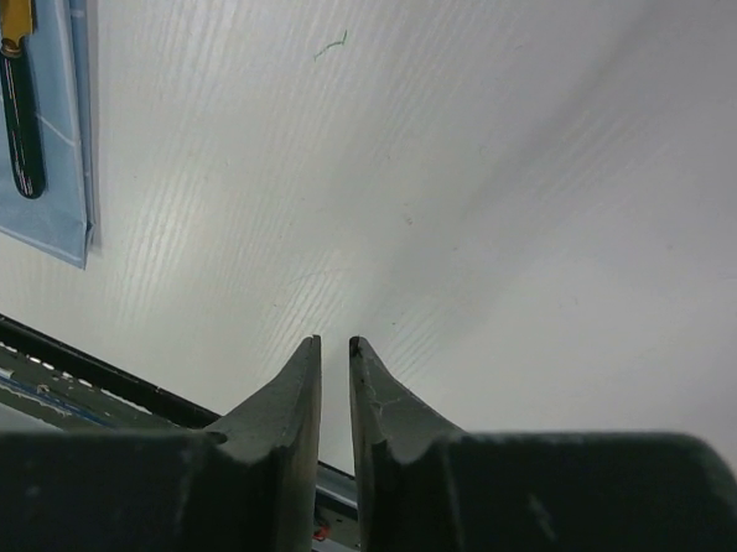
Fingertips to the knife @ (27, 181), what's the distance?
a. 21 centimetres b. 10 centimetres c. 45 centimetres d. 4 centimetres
a. 21 centimetres
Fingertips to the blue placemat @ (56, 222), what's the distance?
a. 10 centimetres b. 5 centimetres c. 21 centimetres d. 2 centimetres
c. 21 centimetres
